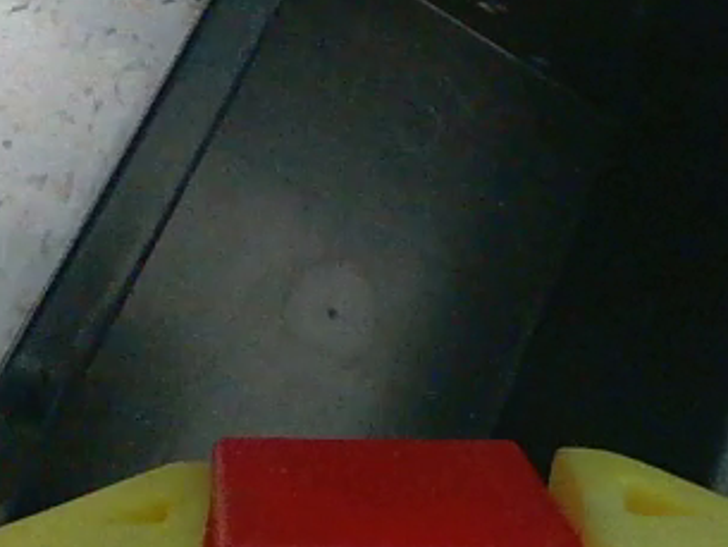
Between the point at column 103, row 326 and the point at column 519, row 218, the one that comes first in depth is the point at column 103, row 326.
From where the picture was taken, the point at column 139, row 228 is about 12.7 centimetres away.
From the viewpoint of this photo, the point at column 514, row 478 is 8.3 centimetres away.
The straight-line distance between the point at column 519, row 218 and the point at column 139, row 228 is 12.5 centimetres.
Seen from the camera, the point at column 426, row 22 lies at a depth of 22.2 centimetres.
